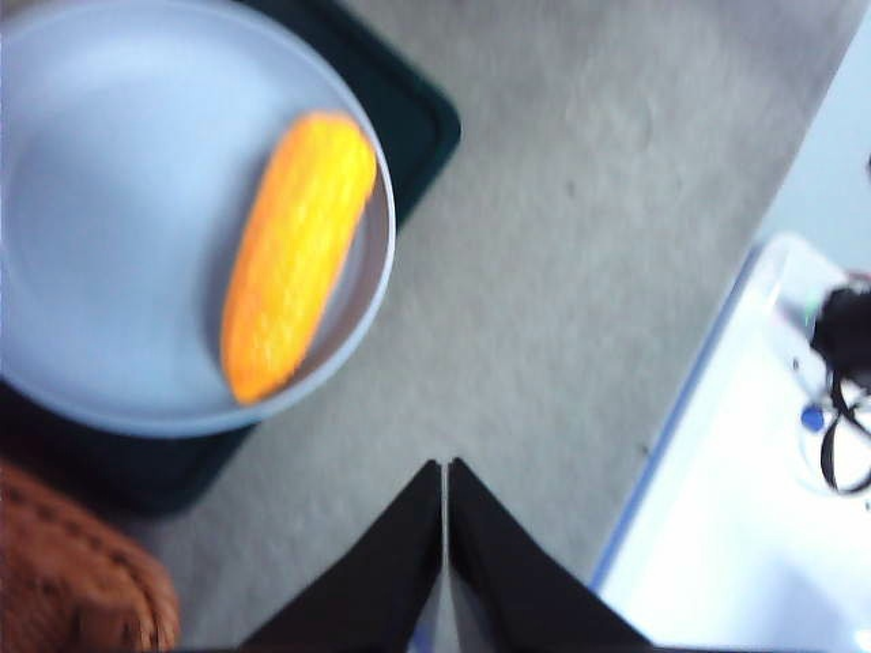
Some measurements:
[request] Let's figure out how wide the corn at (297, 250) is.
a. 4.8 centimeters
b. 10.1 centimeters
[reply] a
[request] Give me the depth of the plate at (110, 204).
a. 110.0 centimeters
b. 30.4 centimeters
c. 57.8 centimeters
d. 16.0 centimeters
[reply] b
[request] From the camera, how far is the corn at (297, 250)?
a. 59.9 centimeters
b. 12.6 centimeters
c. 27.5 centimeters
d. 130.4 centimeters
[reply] c
